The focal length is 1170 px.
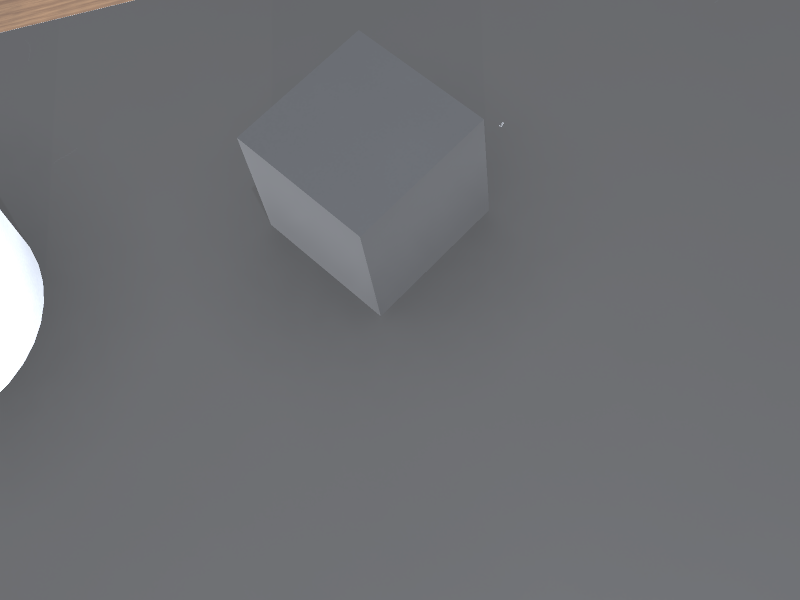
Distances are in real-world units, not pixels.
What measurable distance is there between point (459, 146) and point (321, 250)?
52 mm

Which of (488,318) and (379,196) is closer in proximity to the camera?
(379,196)

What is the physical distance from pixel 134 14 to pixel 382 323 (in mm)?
144

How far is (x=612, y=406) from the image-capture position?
312 millimetres

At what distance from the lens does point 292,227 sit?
1.086 feet

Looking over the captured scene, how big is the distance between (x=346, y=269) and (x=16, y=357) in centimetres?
9.7

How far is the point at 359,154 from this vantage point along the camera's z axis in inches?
11.82

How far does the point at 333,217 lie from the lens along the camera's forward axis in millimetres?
294

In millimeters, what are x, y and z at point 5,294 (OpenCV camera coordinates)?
(-107, -1, 318)

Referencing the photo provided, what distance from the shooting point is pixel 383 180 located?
0.971ft

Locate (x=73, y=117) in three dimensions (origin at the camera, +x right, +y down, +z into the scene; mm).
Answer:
(-104, -58, 372)

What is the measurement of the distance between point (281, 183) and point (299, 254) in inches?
1.54

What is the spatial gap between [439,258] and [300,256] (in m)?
0.041

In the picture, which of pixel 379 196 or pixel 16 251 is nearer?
pixel 379 196

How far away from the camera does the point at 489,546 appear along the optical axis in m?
0.298

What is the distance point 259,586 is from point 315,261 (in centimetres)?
9.4

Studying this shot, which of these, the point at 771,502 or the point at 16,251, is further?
the point at 16,251

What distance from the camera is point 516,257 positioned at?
334 millimetres

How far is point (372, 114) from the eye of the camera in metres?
0.305

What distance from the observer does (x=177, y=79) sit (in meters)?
0.375

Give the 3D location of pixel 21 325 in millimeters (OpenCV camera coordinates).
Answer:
(-106, 7, 329)
